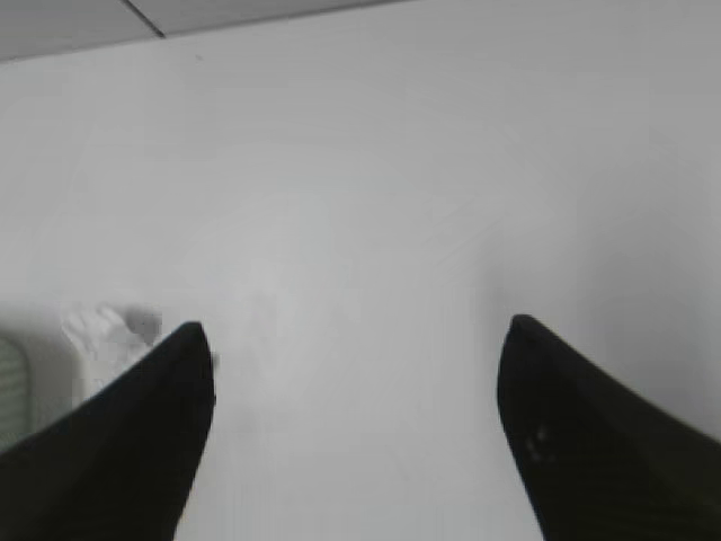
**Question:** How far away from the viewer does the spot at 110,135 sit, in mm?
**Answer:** 439 millimeters

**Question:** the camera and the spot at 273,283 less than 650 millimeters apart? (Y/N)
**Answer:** Y

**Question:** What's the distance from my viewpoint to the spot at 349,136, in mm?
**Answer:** 406 millimeters

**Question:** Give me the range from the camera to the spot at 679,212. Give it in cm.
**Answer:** 36.5 centimeters

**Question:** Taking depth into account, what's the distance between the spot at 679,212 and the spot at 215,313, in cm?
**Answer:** 32.9 centimeters

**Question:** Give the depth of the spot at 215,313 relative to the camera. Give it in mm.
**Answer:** 412 millimeters

